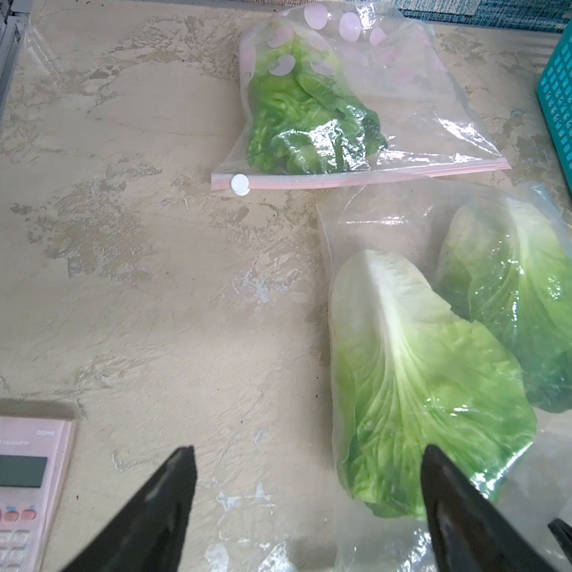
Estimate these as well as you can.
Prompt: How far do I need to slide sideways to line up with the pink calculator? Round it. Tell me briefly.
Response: That's 0.21 meters to the left.

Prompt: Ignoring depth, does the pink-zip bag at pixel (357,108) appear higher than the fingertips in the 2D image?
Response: Yes.

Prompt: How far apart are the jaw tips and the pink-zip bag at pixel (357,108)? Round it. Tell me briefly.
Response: It's 0.26 meters.

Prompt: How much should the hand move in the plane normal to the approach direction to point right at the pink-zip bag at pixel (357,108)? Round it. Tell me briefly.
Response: Move 0.04 meters to the right and 0.09 meters up.

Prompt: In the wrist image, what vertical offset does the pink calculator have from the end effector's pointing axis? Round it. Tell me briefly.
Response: That's 0.12 meters down, gripper frame.

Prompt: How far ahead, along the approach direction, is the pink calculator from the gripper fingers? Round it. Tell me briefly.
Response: Estimated 0.08 meters.

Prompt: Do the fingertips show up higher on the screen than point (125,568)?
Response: Yes.

